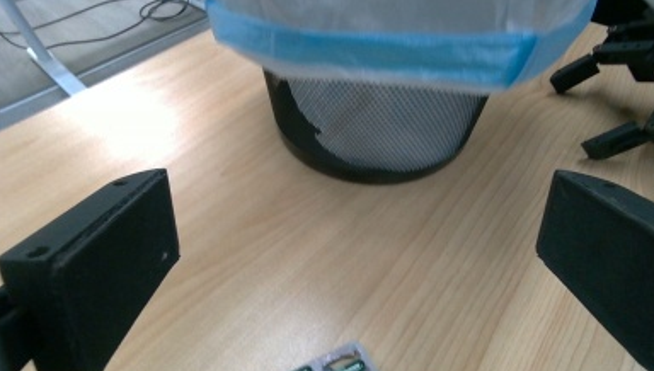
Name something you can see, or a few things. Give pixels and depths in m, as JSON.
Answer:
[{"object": "bin", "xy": [382, 136], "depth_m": 0.266}]

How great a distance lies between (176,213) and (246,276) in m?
0.082

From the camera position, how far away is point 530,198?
0.964 feet

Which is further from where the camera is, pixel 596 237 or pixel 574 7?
pixel 574 7

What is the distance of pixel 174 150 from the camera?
0.336m

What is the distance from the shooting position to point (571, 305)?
235 millimetres

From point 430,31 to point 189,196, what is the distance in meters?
0.224

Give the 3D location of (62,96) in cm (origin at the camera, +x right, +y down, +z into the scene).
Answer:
(-101.9, -34.4, 143.3)

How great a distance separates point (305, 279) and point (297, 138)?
0.380 feet

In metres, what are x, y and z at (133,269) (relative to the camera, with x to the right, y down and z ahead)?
(-0.040, 0.017, 0.077)

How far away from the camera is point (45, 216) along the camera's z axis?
0.292 metres

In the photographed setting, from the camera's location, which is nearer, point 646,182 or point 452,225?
point 452,225

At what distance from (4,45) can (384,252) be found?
7.056 ft

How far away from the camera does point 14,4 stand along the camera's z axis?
1.407 m

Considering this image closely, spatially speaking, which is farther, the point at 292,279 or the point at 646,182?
the point at 646,182

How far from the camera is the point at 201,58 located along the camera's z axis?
43.3 cm

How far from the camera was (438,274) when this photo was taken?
0.828 feet

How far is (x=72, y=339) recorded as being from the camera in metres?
0.062
